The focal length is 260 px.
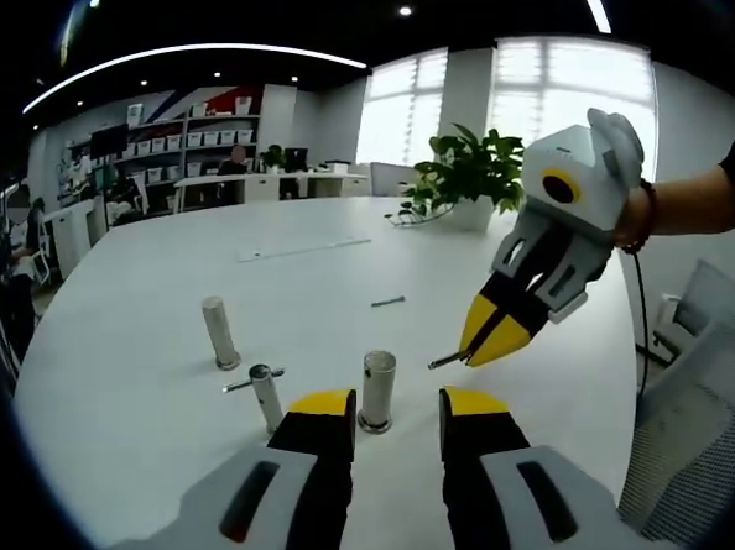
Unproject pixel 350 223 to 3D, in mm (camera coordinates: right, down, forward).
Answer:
(-48, -147, 734)

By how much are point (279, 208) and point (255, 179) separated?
81.44 inches

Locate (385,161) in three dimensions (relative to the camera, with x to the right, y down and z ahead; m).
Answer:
(0.256, -1.786, 3.834)

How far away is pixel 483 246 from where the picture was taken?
2.141 feet

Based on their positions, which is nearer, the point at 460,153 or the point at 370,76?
the point at 460,153

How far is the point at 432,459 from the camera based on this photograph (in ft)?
0.472

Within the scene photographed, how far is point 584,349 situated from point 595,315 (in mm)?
149

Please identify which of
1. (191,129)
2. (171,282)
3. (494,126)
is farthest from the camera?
(191,129)

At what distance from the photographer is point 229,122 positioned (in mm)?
3985

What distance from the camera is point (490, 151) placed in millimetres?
729

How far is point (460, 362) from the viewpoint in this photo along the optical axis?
241 mm

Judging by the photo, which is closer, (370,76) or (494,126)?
(494,126)

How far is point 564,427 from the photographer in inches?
5.95

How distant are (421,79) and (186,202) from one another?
4.323 m

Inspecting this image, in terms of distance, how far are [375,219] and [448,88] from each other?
2.891 m

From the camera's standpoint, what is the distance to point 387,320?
0.304m

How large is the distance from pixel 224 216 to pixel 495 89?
9.678 ft

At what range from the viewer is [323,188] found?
11.831ft

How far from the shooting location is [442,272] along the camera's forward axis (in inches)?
17.97

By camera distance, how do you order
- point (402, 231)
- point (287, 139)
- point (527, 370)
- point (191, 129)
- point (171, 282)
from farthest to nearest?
point (287, 139) > point (191, 129) > point (402, 231) > point (171, 282) > point (527, 370)

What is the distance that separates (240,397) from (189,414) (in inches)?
1.94

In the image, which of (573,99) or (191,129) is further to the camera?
(191,129)

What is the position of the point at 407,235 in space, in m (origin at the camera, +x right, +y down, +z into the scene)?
(0.105, -0.104, 0.675)
